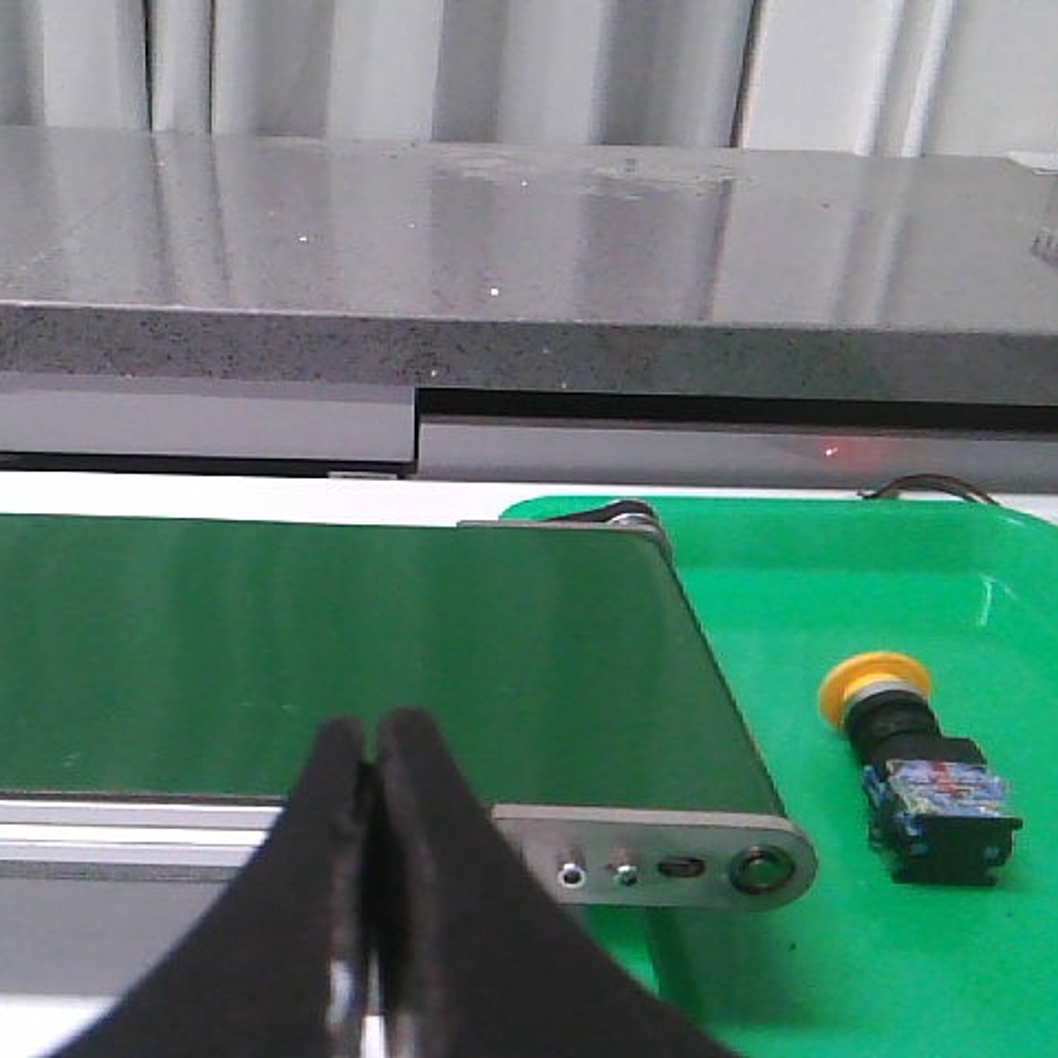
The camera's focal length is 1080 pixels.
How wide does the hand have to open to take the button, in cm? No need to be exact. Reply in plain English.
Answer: It's about 4 centimetres across.
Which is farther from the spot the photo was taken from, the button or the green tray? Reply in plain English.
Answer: The farther one is the green tray.
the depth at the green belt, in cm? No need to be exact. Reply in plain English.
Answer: Close to 33 centimetres.
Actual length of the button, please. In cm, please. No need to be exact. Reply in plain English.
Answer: Somewhere around 8 centimetres.
